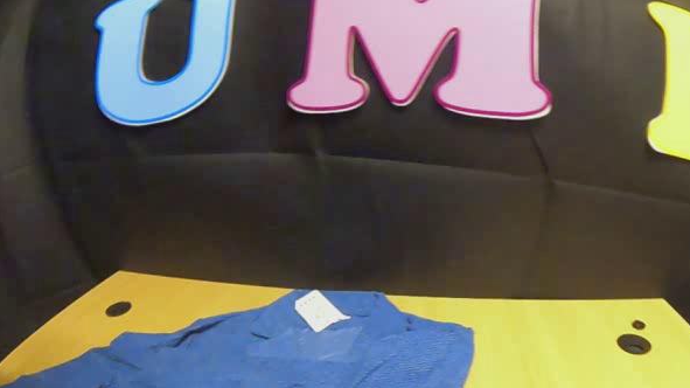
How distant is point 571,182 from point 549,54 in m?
0.213

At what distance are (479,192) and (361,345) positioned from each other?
0.947 ft

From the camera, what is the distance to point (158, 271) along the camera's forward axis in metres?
0.707

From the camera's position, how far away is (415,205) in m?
0.538

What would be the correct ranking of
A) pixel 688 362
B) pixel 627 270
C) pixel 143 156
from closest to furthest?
pixel 688 362 → pixel 627 270 → pixel 143 156

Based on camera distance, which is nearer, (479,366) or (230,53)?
(479,366)

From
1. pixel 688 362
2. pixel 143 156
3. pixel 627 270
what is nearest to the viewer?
pixel 688 362

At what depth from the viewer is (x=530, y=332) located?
0.443 m

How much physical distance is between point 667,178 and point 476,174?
311mm

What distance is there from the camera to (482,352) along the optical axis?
1.348ft

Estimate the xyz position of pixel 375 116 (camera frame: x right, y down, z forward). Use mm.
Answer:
(38, -122, 507)

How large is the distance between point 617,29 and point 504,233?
1.312 ft

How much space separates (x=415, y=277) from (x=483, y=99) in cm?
33.0

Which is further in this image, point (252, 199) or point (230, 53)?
point (252, 199)

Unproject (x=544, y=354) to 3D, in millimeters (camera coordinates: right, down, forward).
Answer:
(251, 229, 386)

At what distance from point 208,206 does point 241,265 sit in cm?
13.5

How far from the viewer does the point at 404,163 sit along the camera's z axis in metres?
0.520

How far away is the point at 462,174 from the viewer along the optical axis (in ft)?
1.656

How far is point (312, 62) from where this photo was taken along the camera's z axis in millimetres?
500

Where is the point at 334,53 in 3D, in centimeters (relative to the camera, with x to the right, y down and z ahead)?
(-2.4, -22.2, 48.9)

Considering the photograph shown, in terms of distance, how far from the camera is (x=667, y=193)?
16.67 inches

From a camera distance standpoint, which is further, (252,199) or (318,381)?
(252,199)

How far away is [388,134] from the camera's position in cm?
51.1
